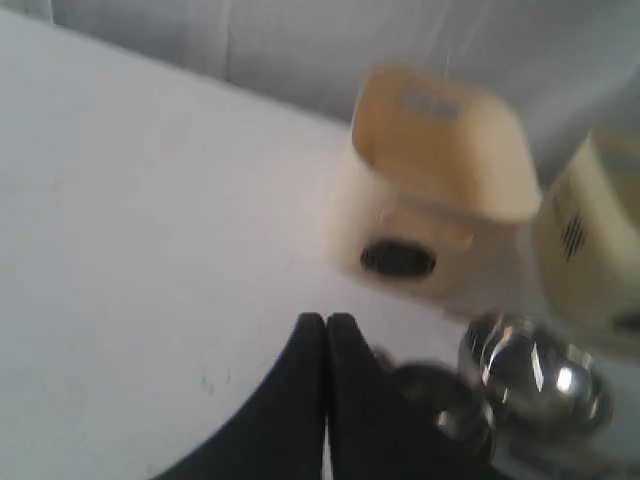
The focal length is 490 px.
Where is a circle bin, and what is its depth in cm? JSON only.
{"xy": [438, 185], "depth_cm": 64.4}
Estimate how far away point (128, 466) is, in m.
0.33
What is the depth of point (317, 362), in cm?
9.1
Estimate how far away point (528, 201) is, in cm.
42.9
